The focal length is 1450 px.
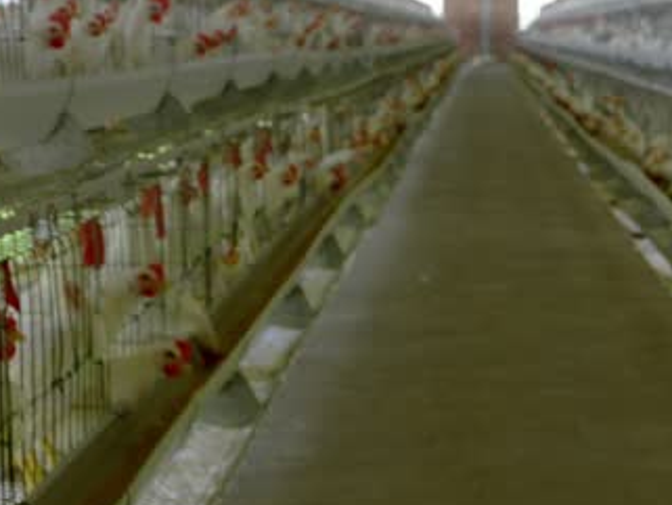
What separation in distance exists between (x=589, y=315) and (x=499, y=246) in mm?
1793

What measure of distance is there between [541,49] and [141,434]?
19837mm

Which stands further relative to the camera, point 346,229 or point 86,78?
point 346,229

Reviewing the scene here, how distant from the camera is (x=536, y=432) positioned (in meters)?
4.05

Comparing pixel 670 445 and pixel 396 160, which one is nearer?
pixel 670 445

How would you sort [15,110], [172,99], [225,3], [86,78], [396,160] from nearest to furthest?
[15,110] < [86,78] < [172,99] < [225,3] < [396,160]

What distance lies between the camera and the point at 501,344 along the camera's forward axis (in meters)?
5.19

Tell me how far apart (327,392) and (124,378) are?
124cm

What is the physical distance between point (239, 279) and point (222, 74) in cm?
72

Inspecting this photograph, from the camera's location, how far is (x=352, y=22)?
11142 millimetres

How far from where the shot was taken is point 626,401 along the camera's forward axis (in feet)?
14.4

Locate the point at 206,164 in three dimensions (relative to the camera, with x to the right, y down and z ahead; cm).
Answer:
(-43, -29, 484)

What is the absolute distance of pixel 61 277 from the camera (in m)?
3.24

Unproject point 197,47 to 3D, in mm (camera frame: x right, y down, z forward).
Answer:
(-464, -692, 4951)

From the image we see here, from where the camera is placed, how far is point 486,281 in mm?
6455

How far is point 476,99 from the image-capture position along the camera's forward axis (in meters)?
20.7

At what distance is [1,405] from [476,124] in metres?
13.5

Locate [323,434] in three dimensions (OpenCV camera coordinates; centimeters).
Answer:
(-3, 52, 411)

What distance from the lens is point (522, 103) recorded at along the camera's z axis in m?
19.6

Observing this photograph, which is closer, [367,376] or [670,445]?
[670,445]

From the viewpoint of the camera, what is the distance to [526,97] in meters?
20.9

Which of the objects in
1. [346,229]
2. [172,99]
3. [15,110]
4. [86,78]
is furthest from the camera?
[346,229]

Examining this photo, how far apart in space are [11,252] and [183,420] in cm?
55
